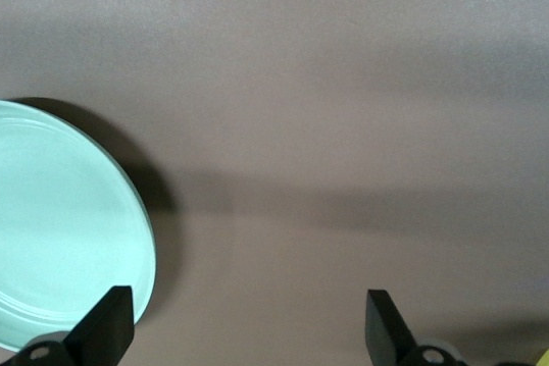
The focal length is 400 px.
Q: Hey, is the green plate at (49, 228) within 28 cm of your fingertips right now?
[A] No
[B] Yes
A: B
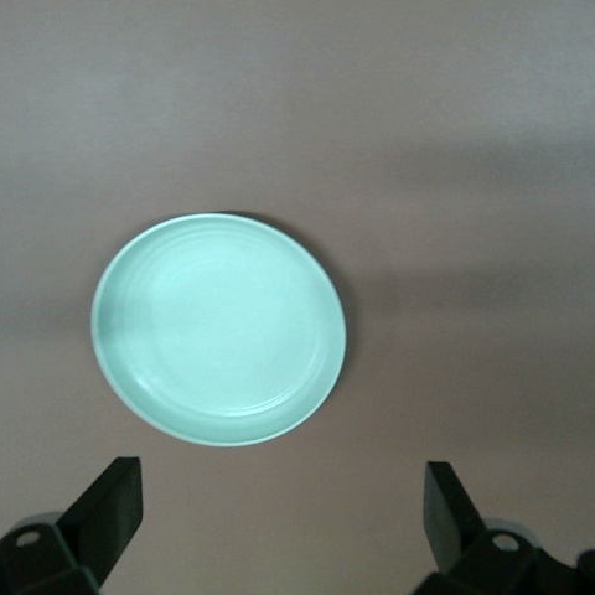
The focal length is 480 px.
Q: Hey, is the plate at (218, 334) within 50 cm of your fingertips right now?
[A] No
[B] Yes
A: B
